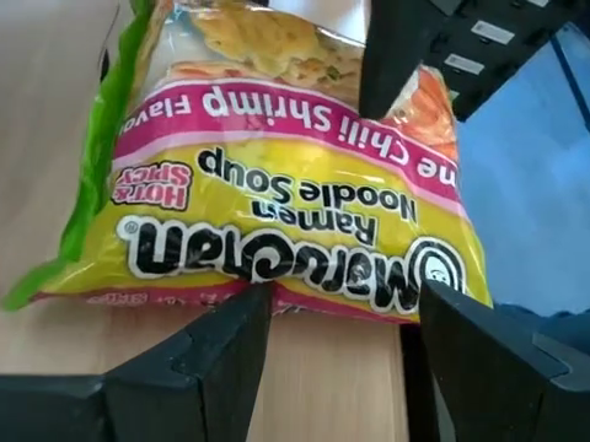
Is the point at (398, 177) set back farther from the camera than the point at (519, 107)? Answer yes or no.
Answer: No
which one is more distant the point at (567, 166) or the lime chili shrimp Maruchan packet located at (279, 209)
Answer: The point at (567, 166)
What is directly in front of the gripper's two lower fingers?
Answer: A packet of ramen noodles
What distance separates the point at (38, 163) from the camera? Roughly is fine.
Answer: 13 centimeters
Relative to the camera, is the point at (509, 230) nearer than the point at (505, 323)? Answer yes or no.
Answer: No
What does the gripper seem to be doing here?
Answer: It seems to be grasping or handling a packet of instant ramen.
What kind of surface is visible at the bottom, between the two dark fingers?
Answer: A pale, wood-like surface
